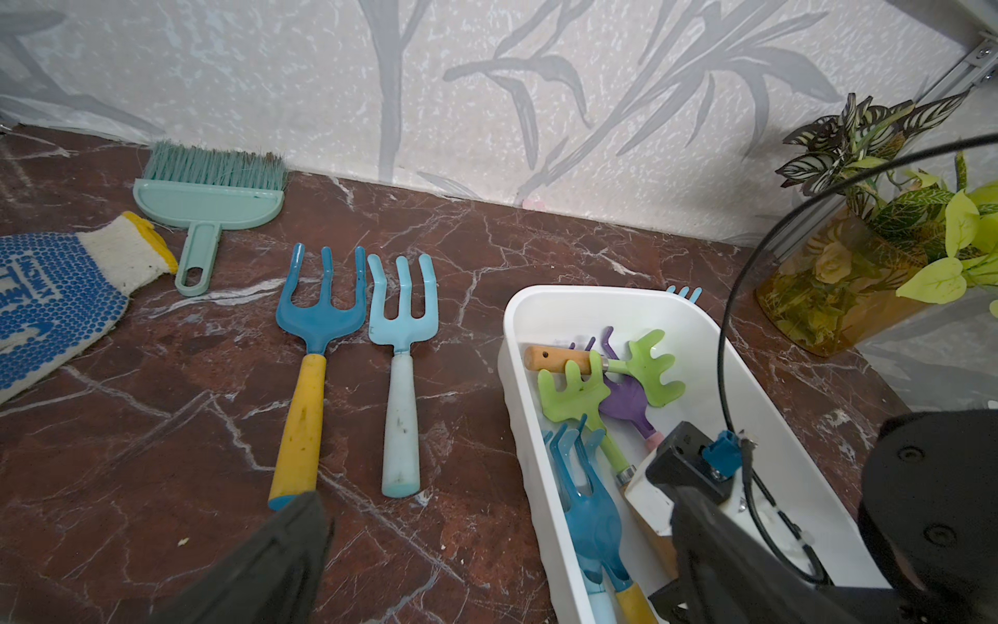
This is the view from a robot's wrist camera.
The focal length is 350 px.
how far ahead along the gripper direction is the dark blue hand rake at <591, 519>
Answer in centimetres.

roughly 10.1 cm

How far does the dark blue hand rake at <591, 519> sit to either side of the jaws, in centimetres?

6.9 cm right

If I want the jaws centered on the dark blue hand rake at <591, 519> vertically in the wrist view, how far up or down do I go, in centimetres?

15.5 cm down

